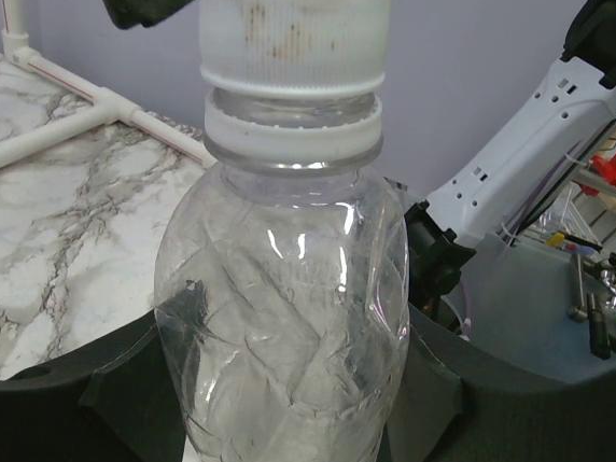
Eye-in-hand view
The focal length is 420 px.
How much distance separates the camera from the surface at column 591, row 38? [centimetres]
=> 36.1 centimetres.
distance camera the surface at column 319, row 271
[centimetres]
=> 7.0 centimetres.
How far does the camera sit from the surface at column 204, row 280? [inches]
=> 2.9 inches.
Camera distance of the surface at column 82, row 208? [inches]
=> 19.7 inches.
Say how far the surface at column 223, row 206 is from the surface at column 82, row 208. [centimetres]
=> 49.6 centimetres.
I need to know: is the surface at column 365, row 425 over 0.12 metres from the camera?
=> No.
